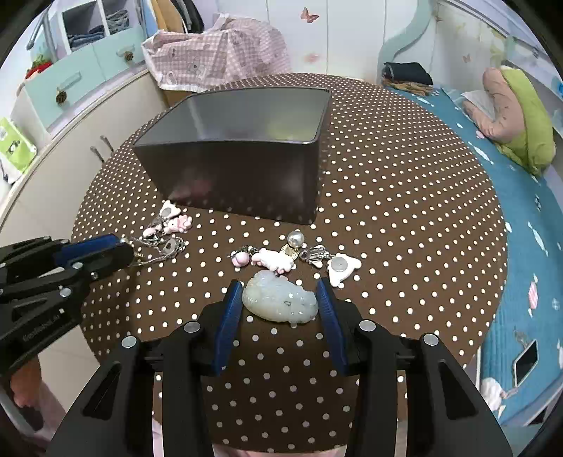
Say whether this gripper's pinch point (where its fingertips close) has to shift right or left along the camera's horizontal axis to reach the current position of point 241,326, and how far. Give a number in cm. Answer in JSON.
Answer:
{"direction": "left", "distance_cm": 2.3}

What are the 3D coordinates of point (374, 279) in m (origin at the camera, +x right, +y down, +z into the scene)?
(0.063, 0.029, 0.129)

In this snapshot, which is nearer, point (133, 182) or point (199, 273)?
point (199, 273)

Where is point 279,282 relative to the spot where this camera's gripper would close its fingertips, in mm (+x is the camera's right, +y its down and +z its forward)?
(0, -9, -5)

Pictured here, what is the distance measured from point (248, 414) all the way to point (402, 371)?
0.09m

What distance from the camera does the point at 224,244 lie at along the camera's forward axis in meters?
0.16

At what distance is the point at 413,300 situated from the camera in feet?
0.38

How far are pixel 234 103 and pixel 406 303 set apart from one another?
0.723 feet

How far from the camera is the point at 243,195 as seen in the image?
14.9 cm

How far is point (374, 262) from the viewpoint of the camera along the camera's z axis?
13.5 cm

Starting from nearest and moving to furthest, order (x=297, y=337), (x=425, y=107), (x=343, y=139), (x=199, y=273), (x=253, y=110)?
(x=297, y=337) < (x=199, y=273) < (x=253, y=110) < (x=343, y=139) < (x=425, y=107)

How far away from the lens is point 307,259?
139mm

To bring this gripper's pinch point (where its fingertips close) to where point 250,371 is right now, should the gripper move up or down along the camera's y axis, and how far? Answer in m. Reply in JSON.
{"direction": "down", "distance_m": 0.042}

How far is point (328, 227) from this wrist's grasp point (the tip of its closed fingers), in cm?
6.1

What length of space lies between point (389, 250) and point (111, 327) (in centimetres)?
21.9

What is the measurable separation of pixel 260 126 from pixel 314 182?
0.366 ft

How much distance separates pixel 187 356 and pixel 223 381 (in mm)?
61

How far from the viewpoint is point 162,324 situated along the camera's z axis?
0.12 meters

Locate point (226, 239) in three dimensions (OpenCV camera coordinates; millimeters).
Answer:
(-37, 4, 158)

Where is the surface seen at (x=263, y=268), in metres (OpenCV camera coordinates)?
(-0.010, 0.022, 0.142)

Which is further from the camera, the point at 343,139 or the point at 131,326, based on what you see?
the point at 343,139

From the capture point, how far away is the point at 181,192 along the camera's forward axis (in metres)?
0.17

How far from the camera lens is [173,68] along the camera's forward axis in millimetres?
720

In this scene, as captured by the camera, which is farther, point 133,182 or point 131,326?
point 133,182

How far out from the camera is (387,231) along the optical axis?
0.484ft

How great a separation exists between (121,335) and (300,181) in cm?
16.9

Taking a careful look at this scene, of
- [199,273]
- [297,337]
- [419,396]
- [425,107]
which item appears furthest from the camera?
[425,107]
